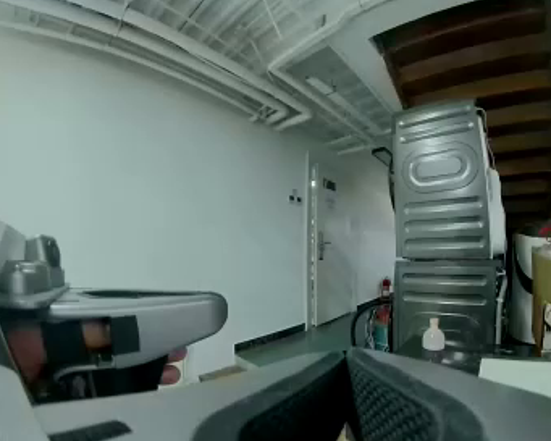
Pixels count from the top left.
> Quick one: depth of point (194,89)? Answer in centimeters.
about 208.1 centimeters
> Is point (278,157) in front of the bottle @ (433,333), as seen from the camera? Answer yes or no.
no
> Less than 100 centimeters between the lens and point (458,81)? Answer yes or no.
no
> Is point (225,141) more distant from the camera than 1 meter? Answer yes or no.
yes
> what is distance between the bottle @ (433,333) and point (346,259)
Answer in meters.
about 2.585 meters
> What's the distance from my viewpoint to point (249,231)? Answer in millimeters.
about 2325 millimeters
